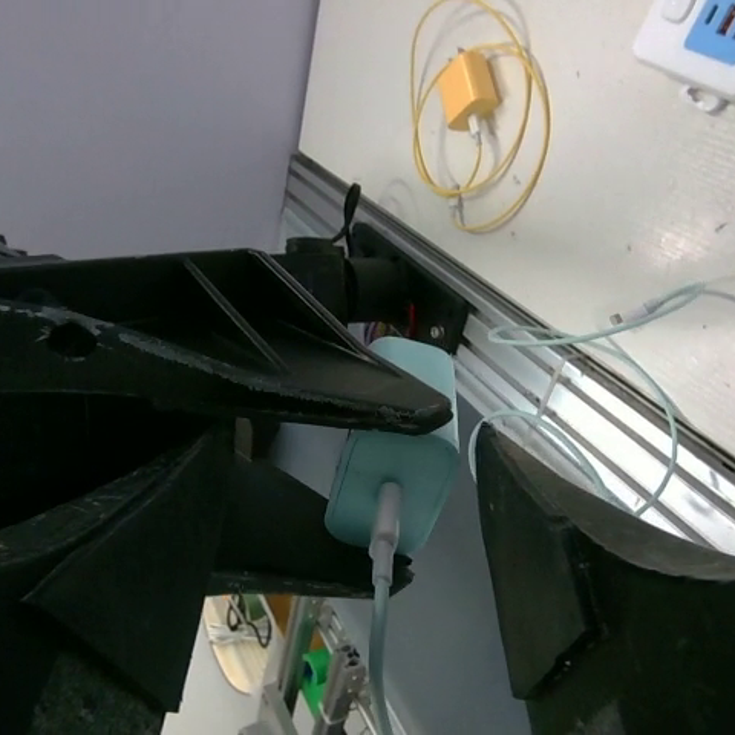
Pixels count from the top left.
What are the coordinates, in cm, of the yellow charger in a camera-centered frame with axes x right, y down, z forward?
(7.4, -20.8, 46.2)
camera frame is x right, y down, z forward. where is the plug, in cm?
(0.6, 2.2, 14.1)
